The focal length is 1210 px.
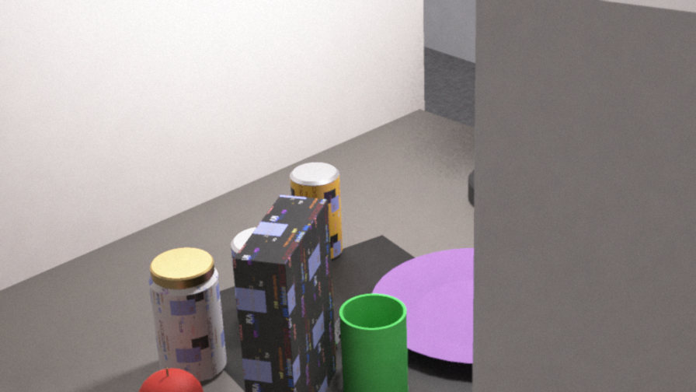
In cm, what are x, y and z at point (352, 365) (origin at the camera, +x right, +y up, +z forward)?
(0.5, -18.5, 132.3)

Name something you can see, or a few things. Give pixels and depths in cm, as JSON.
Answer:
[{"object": "mug", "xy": [374, 348], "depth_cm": 130.1}, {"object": "box", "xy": [287, 299], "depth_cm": 120.7}, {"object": "jar", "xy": [188, 313], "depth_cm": 134.9}]

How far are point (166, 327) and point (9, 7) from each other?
0.452 meters

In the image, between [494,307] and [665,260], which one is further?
[494,307]

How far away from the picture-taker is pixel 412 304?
1522mm

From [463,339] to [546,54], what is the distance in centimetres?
71.5

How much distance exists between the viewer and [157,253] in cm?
167.9

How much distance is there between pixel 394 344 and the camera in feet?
4.292

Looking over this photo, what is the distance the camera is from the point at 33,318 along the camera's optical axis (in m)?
1.539

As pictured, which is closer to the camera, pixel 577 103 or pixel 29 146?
pixel 577 103

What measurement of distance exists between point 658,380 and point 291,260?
458 millimetres

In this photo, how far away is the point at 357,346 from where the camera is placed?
4.285ft

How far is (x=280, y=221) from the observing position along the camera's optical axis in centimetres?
127.1

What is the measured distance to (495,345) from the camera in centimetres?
90.7

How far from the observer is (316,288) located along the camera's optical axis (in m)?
1.301

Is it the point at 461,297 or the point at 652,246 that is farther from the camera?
the point at 461,297

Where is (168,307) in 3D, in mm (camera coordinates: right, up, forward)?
(-199, -124, 1348)

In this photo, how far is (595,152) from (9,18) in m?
0.926
